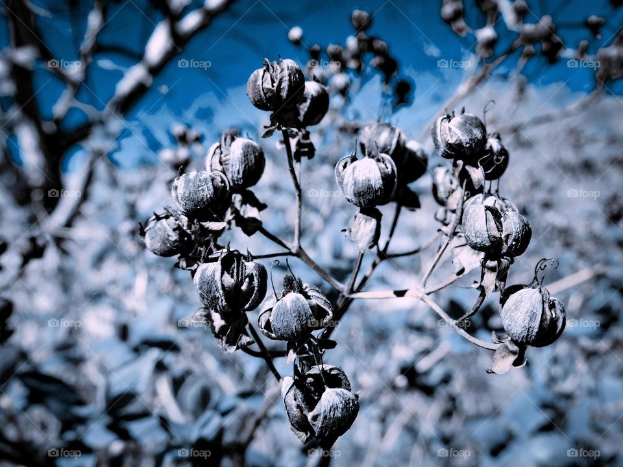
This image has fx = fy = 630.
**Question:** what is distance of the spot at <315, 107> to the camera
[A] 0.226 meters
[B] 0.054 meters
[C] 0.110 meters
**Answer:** [C]

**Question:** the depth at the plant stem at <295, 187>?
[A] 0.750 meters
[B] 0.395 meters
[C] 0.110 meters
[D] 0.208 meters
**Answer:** [C]

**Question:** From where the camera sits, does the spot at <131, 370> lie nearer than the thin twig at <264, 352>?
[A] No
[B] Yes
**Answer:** [A]

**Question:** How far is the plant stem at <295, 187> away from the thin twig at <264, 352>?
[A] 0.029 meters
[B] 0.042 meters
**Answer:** [A]

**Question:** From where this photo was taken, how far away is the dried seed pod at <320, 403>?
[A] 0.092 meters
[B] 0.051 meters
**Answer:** [A]

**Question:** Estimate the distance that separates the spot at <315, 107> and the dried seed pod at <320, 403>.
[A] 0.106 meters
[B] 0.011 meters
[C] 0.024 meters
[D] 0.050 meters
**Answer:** [D]

